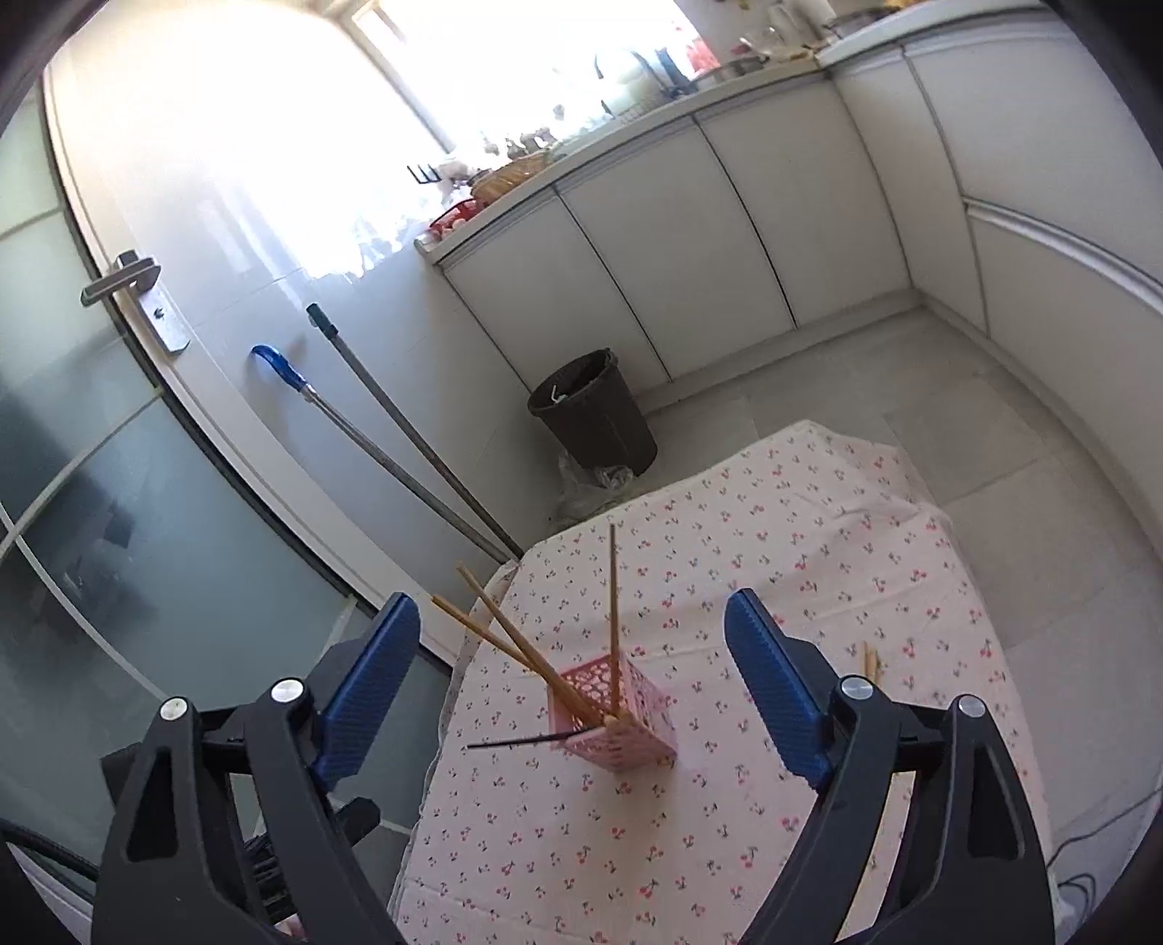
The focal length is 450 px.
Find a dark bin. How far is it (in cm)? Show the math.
Position in the image: (600, 421)
Edge pixels: (558, 440), (636, 404)
Apparent size = √((636 − 558)² + (440 − 404)²) = 86 px
Real size ≈ 21.7 cm
Distance = focal length × real size / apparent size = 450 × 21.7 / 86 = 113.5 cm
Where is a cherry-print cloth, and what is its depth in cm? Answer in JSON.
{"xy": [535, 845], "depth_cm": 32.9}
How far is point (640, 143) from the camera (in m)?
0.86
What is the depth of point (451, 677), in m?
0.61
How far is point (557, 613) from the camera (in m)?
0.57
